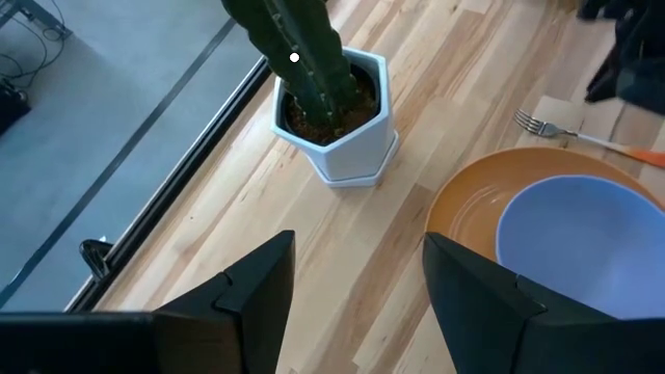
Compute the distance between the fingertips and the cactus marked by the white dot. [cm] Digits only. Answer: 21.6
